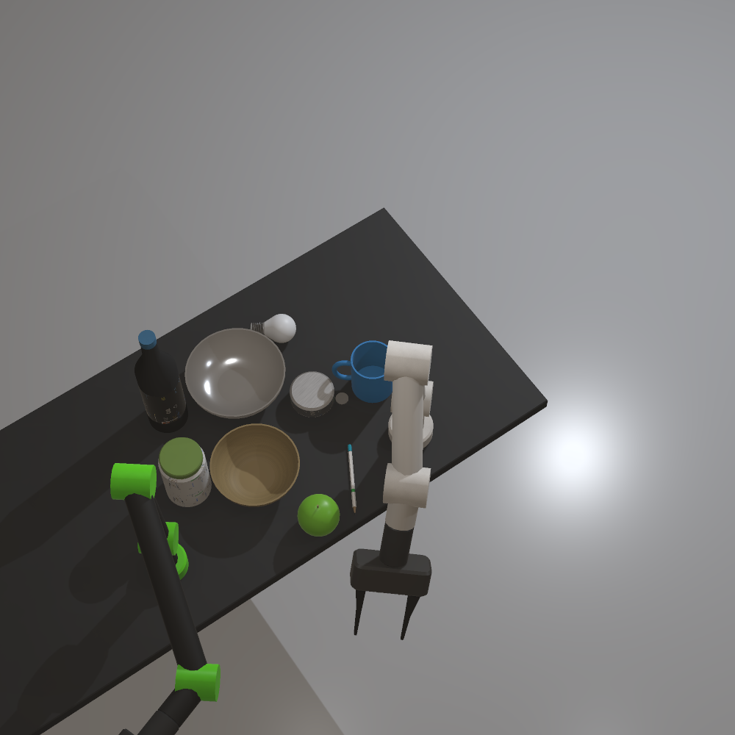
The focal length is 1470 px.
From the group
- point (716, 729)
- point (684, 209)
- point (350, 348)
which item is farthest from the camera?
point (684, 209)

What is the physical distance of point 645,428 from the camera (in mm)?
3591

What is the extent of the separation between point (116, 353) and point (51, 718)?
132.8 centimetres

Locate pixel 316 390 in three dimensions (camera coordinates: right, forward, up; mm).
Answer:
(-97, 2799, -44)

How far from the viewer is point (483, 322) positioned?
3736 millimetres

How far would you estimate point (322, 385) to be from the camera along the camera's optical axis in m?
2.81

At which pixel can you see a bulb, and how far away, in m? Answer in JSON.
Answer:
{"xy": [277, 328], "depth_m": 2.845}

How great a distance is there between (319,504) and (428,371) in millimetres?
445

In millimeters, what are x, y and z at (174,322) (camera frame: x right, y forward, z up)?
(-490, 3742, 115)

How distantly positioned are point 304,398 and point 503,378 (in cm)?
38.7

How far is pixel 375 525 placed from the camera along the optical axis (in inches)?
136.79

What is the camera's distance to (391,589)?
2.42 meters

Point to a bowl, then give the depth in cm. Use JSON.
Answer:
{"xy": [235, 373], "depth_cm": 285.4}

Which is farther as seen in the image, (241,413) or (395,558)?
(241,413)

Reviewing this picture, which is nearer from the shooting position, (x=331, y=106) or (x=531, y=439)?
(x=531, y=439)

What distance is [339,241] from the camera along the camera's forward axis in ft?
9.85

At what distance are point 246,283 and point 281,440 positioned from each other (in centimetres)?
112.0

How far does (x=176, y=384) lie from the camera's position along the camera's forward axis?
267.1cm

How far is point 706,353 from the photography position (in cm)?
368.9
